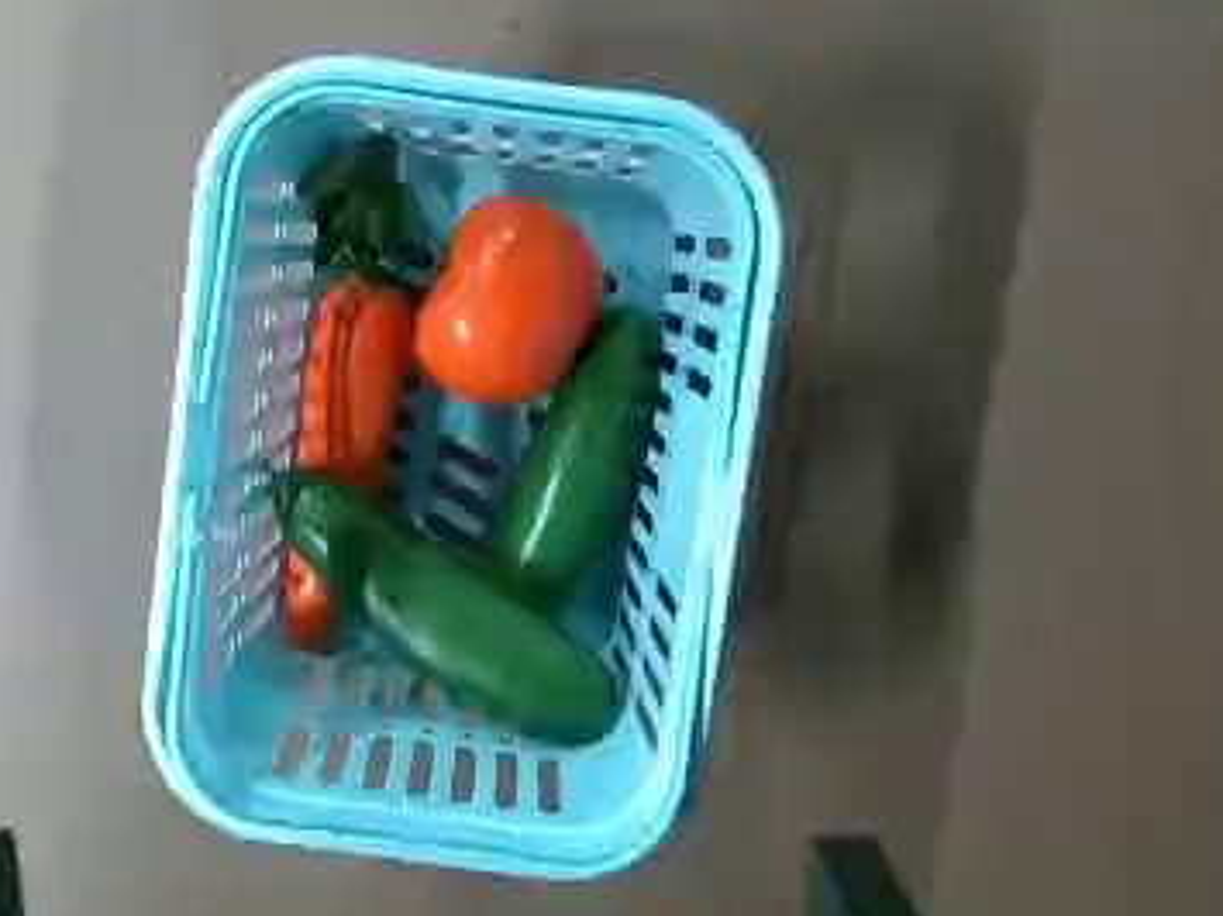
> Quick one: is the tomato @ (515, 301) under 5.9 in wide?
yes
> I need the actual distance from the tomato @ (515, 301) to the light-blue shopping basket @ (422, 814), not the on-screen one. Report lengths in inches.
7.7
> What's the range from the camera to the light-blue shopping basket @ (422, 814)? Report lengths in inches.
18.8
